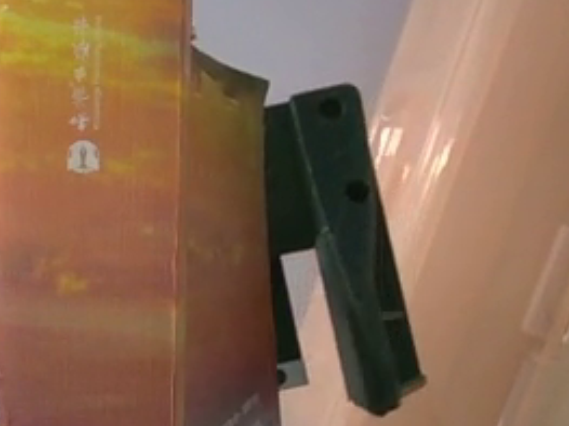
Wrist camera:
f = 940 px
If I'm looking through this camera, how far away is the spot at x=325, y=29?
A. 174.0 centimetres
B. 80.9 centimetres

B

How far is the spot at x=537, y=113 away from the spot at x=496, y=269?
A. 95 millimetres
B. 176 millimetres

A

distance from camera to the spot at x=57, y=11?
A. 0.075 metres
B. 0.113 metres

B

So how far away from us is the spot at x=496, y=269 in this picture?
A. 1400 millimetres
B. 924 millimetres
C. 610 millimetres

C

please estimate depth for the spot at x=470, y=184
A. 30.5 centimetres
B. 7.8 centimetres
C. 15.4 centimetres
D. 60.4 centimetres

D

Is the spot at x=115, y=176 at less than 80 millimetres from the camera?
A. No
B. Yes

A

